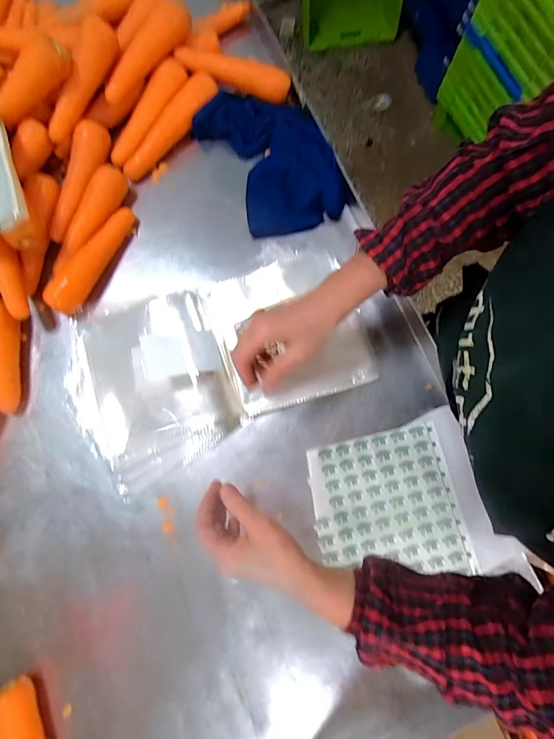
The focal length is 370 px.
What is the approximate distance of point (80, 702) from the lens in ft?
1.541

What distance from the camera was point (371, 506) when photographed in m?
0.498

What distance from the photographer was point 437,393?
53.3 centimetres

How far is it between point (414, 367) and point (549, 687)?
34.8 cm

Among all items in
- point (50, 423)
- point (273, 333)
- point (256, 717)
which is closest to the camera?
point (273, 333)

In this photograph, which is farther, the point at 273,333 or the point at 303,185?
the point at 303,185

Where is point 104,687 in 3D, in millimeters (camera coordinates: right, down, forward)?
(-221, 408, 472)

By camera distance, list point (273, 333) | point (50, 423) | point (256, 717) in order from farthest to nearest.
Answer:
point (50, 423)
point (256, 717)
point (273, 333)

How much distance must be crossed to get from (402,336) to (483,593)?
14.70 inches

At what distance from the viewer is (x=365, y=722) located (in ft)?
1.503

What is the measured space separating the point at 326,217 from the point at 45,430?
535 millimetres

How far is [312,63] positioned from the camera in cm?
219.8

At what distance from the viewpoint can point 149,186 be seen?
61.2 cm

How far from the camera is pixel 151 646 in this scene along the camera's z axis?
486mm

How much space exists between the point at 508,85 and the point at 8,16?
1975 millimetres

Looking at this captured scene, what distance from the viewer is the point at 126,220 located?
0.574 metres

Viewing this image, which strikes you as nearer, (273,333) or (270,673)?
(273,333)

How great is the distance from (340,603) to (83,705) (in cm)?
39.7

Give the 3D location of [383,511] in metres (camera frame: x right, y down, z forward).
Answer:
(0.143, 0.192, 0.496)

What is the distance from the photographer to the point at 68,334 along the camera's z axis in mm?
566

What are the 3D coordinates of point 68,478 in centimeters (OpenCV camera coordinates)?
(-29.5, 15.4, 52.1)

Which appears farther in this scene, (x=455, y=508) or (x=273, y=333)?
(x=455, y=508)

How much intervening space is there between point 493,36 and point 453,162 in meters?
1.774
